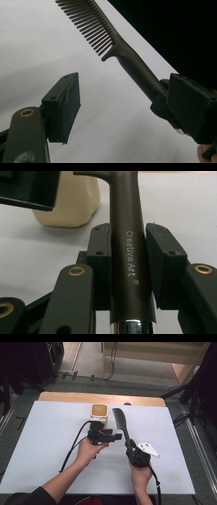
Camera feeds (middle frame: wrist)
distance from camera to the comb at pixel (x=128, y=204)? Tell me briefly.

Approximately 99 mm.

Quick one: depth of the cream cup at pixel (x=67, y=194)? Tell me briefly.

Depth: 237 mm.

What depth does the camera see the spot at (x=124, y=241) at? Tell me briefly.

Around 90 mm.

The spot at (x=57, y=225) — depth? Answer in a sentence.

It's 279 mm away.

